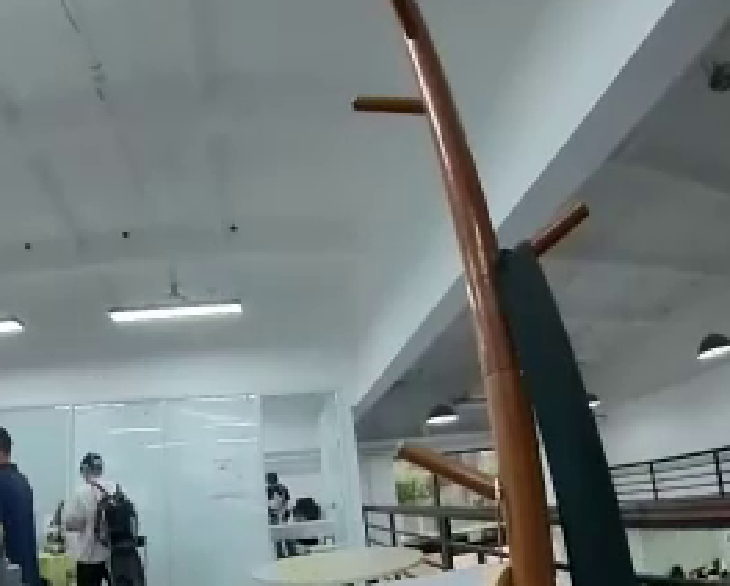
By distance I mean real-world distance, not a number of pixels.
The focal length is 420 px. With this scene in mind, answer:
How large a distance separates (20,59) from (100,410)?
348.0cm

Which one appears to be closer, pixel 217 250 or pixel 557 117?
pixel 557 117

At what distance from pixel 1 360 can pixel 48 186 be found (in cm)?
267.6

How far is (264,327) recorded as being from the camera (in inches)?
190.86

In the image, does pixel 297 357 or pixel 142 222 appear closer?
pixel 142 222

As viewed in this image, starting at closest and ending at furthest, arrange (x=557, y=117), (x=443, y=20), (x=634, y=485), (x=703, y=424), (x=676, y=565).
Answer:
(x=557, y=117), (x=443, y=20), (x=676, y=565), (x=703, y=424), (x=634, y=485)

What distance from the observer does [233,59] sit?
2.548m

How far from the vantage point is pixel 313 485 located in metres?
4.549

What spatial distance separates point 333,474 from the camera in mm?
4490

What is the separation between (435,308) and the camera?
2.548 meters

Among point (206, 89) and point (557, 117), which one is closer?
point (557, 117)

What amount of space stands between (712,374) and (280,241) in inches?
226.85

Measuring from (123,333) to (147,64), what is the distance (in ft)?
10.491

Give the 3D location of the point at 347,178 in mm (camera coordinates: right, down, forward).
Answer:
(-145, -976, 3606)

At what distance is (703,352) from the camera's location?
4.604 meters

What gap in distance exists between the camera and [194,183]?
3.426m

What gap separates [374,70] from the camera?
9.062ft

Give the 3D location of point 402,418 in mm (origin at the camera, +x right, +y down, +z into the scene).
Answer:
(562, 1800, 5850)

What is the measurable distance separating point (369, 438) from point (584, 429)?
18.628 feet

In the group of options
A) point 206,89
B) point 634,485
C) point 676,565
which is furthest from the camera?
point 634,485

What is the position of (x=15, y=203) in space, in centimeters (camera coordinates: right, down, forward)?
(-306.5, -96.6, 310.3)

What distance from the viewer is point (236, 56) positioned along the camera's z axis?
2.538m

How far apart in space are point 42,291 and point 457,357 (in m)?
5.146
